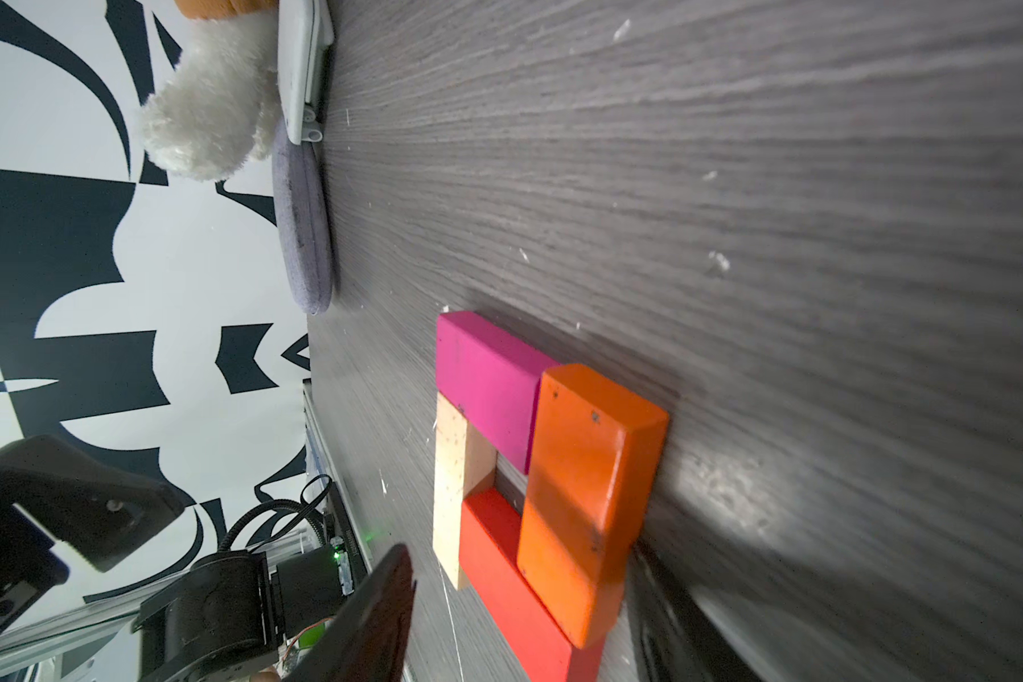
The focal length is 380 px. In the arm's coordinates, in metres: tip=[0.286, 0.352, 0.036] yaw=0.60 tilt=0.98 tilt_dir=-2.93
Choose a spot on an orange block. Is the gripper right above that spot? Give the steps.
Orange block: at (601, 429)
Where the gripper would land: (552, 549)
Gap right in the picture ≈ 0.016 m
Gap up in the picture ≈ 0.035 m
Picture right, in the arm's axes = (cos(yaw), sin(yaw)) = (cos(0.60), sin(0.60)) = (0.825, 0.565)
Picture up, in the arm's axes = (-sin(yaw), cos(yaw)) = (-0.565, 0.825)
Move = gap right * picture right + gap up * picture up = 0.016 * (0.825, 0.565) + 0.035 * (-0.565, 0.825) = (-0.007, 0.038) m
Goal = tip + move = (0.286, 0.352) + (-0.007, 0.038) = (0.279, 0.390) m
Length of the move = sqrt((-0.007)^2 + 0.038^2) = 0.039 m
Lined up (within 0.02 m)? 0.039 >= 0.02, so no
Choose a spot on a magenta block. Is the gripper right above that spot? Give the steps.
Magenta block: at (491, 370)
Where the gripper would land: (552, 549)
Gap right in the picture ≈ -0.028 m
Gap up in the picture ≈ 0.039 m
Picture right, in the arm's axes = (cos(yaw), sin(yaw)) = (cos(0.60), sin(0.60)) = (0.825, 0.565)
Picture up, in the arm's axes = (-sin(yaw), cos(yaw)) = (-0.565, 0.825)
Move = gap right * picture right + gap up * picture up = -0.028 * (0.825, 0.565) + 0.039 * (-0.565, 0.825) = (-0.045, 0.016) m
Goal = tip + move = (0.286, 0.352) + (-0.045, 0.016) = (0.241, 0.368) m
Length of the move = sqrt((-0.045)^2 + 0.016^2) = 0.048 m
Lined up (within 0.02 m)? 0.048 >= 0.02, so no
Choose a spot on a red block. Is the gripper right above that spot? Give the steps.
Red block: at (552, 661)
Where the gripper would land: (552, 549)
Gap right in the picture ≈ 0.000 m
Gap up in the picture ≈ -0.032 m
Picture right, in the arm's axes = (cos(yaw), sin(yaw)) = (cos(0.60), sin(0.60)) = (0.825, 0.565)
Picture up, in the arm's axes = (-sin(yaw), cos(yaw)) = (-0.565, 0.825)
Move = gap right * picture right + gap up * picture up = 0.000 * (0.825, 0.565) + (-0.032) * (-0.565, 0.825) = (0.018, -0.026) m
Goal = tip + move = (0.286, 0.352) + (0.018, -0.026) = (0.304, 0.326) m
Length of the move = sqrt(0.018^2 + (-0.026)^2) = 0.032 m
Lined up (within 0.02 m)? 0.032 >= 0.02, so no
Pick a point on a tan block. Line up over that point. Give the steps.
Tan block: at (464, 450)
Where the gripper would land: (552, 549)
Gap right in the picture ≈ -0.049 m
Gap up in the picture ≈ 0.008 m
Picture right, in the arm's axes = (cos(yaw), sin(yaw)) = (cos(0.60), sin(0.60)) = (0.825, 0.565)
Picture up, in the arm's axes = (-sin(yaw), cos(yaw)) = (-0.565, 0.825)
Move = gap right * picture right + gap up * picture up = -0.049 * (0.825, 0.565) + 0.008 * (-0.565, 0.825) = (-0.045, -0.021) m
Goal = tip + move = (0.286, 0.352) + (-0.045, -0.021) = (0.241, 0.331) m
Length of the move = sqrt((-0.045)^2 + (-0.021)^2) = 0.050 m
Lined up before moving (within 0.02 m)? 0.050 >= 0.02, so no
